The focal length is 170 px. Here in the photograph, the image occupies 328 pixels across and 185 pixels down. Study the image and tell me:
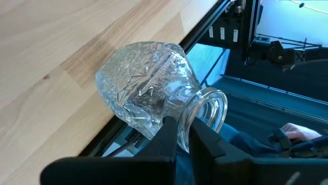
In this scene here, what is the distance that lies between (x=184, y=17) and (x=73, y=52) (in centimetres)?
16.9

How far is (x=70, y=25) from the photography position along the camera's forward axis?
136 millimetres

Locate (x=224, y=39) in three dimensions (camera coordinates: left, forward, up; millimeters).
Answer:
(-210, 590, 195)

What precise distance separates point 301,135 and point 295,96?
2.24m

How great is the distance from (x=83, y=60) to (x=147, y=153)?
12.9cm

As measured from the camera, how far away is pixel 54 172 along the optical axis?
3.6 centimetres

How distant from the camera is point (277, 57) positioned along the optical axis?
1.799 feet

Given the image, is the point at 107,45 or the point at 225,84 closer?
the point at 107,45

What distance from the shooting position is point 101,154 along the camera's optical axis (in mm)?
207

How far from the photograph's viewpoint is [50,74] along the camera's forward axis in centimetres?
13.7

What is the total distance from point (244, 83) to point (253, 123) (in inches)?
31.59

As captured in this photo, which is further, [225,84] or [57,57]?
[225,84]

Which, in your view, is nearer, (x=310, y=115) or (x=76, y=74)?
(x=76, y=74)

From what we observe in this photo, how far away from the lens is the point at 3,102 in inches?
4.72

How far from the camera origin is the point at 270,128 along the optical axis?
6.911 ft

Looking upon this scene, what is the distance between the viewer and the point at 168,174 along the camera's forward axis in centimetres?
3.6

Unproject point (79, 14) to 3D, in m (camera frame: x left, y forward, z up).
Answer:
(0.073, 0.139, 0.067)
